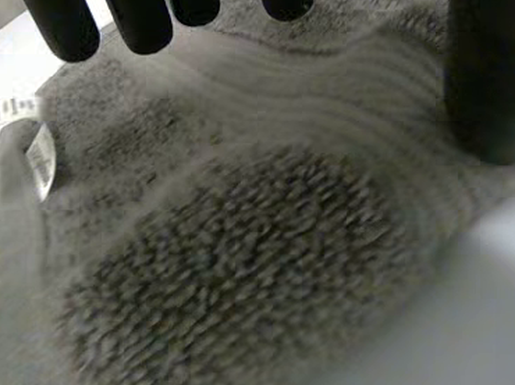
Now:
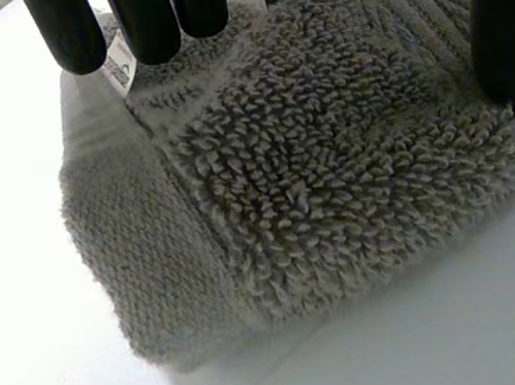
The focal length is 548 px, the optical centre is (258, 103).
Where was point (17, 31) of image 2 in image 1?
out of view
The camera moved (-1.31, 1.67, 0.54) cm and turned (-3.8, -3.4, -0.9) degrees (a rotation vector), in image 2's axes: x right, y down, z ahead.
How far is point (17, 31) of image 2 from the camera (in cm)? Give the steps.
Same point in image 1: out of view, so can't triangulate
Estimated depth ≈ 48.2 cm
